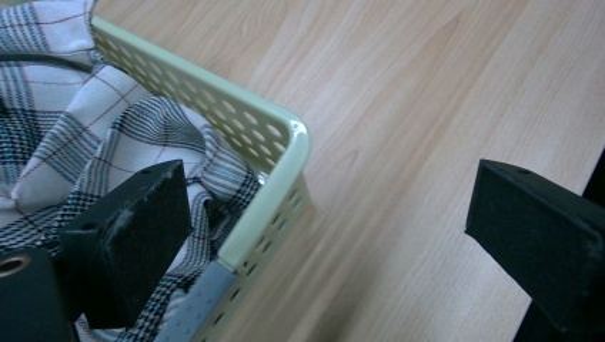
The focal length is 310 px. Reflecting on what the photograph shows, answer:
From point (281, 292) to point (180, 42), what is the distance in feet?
0.793

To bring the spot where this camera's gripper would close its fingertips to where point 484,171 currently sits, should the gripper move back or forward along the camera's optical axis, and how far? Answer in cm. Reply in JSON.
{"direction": "back", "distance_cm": 2.6}

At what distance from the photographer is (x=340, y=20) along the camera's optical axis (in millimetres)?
265

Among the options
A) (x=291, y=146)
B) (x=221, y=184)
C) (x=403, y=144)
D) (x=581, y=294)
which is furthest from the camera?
(x=403, y=144)

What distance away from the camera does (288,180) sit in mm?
123

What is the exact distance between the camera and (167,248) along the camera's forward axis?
0.084 m

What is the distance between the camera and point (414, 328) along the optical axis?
0.551 feet

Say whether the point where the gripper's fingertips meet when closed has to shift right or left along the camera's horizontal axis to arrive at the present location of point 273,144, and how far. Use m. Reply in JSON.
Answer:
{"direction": "left", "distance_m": 0.025}

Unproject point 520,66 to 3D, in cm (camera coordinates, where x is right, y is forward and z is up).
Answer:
(15.5, 21.9, 7.5)

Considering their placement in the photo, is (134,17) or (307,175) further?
(134,17)

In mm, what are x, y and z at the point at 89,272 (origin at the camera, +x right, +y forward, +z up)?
(-42, 61, -20)

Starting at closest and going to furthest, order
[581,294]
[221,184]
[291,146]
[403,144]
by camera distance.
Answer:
[581,294]
[291,146]
[221,184]
[403,144]

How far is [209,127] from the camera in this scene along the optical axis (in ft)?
0.505

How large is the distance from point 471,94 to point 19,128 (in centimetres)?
27.5

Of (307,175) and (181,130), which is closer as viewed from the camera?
(181,130)

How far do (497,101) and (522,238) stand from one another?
0.170 meters

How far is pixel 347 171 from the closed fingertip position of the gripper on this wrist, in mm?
99

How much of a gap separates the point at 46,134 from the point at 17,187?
0.109ft

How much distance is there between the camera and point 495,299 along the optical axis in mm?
167

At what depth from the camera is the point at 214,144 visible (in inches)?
5.98

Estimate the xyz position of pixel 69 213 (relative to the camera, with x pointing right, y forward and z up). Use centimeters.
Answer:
(-11.0, 14.5, -2.0)

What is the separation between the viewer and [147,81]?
0.201 meters

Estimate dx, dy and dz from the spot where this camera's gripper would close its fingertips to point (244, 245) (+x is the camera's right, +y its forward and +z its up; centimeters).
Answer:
(-3.1, 0.3, -2.1)

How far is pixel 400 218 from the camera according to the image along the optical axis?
0.193 m

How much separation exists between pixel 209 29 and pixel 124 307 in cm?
28.1

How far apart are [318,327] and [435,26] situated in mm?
237
